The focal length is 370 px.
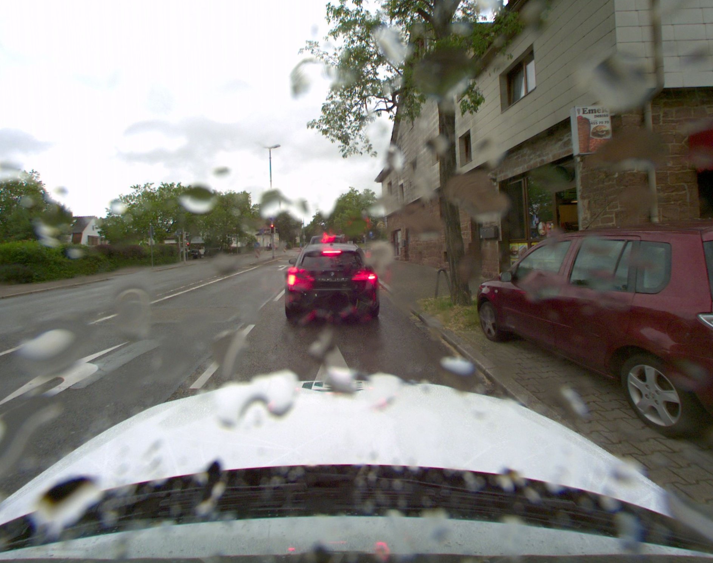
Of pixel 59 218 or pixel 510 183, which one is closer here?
pixel 510 183

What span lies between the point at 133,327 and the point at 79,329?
39.2 inches

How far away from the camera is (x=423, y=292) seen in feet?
33.1

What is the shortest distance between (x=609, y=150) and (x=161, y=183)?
200ft

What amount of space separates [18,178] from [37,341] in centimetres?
6393

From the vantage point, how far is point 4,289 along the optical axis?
14.3m

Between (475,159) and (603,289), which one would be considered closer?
(603,289)

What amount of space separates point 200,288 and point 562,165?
11.1 metres

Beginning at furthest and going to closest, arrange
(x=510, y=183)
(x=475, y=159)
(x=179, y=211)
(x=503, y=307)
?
(x=179, y=211)
(x=475, y=159)
(x=510, y=183)
(x=503, y=307)

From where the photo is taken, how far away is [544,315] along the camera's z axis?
4.07 meters

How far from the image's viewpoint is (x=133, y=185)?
2023 inches

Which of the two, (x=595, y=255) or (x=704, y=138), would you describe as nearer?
(x=595, y=255)

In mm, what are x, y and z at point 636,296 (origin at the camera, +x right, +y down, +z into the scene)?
(2143, 100, 3048)

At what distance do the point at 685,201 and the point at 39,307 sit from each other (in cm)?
1506

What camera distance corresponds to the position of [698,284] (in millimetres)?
2640

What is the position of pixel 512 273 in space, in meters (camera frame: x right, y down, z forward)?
(1.94, -0.12, 4.82)

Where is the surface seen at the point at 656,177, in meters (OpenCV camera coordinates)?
(5.34, -1.88, 6.89)

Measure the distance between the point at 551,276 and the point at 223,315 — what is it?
6.06 m

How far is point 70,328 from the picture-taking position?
6598mm

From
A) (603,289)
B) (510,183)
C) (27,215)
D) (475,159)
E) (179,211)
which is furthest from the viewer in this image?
(179,211)

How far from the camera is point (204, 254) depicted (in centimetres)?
5646

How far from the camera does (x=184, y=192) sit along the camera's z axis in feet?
176

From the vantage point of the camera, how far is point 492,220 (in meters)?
11.9
